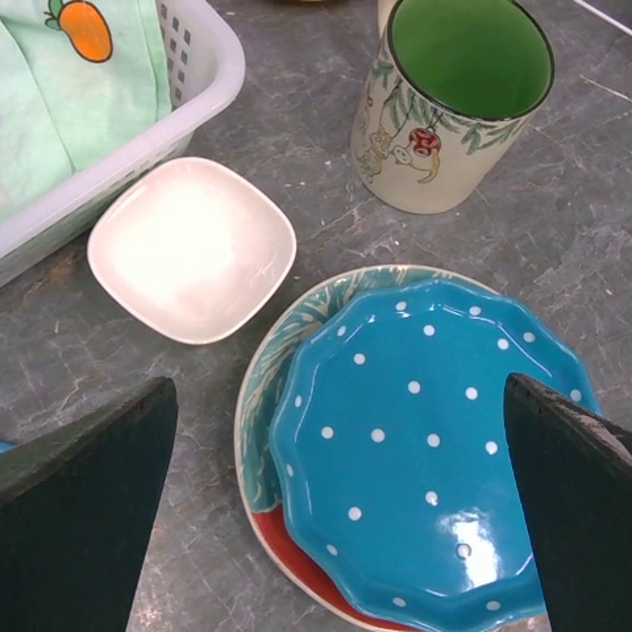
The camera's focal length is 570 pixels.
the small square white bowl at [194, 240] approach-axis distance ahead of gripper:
0.18 metres
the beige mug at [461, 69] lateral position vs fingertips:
0.08 metres to the right
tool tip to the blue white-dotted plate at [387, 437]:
0.19 metres
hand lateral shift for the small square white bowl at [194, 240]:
0.09 metres to the left
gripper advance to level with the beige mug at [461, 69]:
0.29 metres
